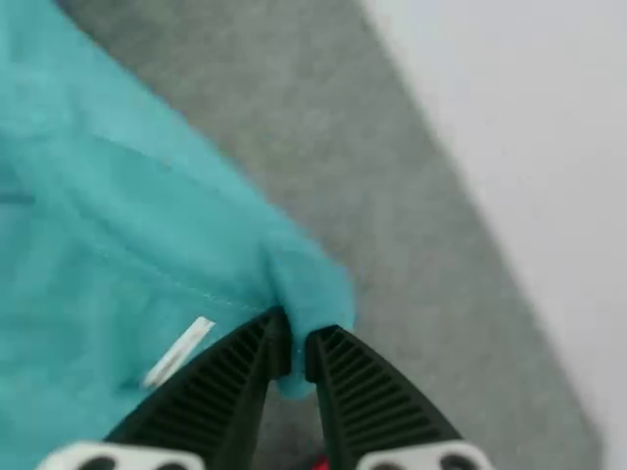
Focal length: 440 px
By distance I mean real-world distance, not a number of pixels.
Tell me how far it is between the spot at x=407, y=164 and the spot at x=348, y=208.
Around 0.075 m
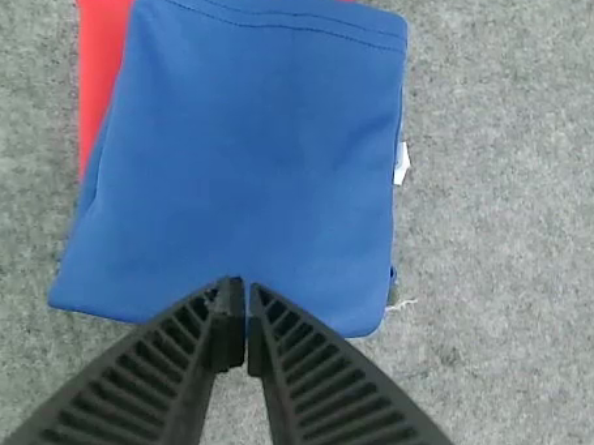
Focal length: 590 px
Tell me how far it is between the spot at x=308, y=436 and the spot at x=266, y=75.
Around 0.214 m
